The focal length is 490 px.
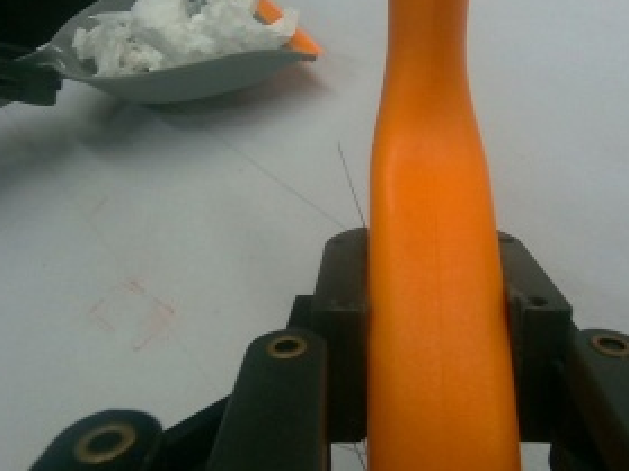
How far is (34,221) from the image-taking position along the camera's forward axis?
0.32 m

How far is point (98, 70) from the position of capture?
331mm

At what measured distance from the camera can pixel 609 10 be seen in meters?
0.29

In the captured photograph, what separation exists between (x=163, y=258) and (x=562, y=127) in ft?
0.72

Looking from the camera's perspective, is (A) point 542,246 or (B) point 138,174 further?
(B) point 138,174

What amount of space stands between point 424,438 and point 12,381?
234 mm

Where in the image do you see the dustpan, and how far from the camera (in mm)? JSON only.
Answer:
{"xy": [179, 48], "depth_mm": 310}

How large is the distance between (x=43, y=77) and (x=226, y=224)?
155 millimetres

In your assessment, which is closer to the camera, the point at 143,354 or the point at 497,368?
the point at 497,368

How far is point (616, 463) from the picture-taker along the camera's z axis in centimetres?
5.1

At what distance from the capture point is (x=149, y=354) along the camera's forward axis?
22.7 cm

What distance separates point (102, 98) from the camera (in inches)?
15.73

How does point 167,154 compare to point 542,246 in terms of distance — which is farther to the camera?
point 167,154

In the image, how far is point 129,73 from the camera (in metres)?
0.32

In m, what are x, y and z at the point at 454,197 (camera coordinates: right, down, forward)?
(0.026, -0.007, 0.089)

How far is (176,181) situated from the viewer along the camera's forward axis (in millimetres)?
306

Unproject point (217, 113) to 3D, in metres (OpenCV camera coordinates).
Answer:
(-0.064, -0.082, 0.341)
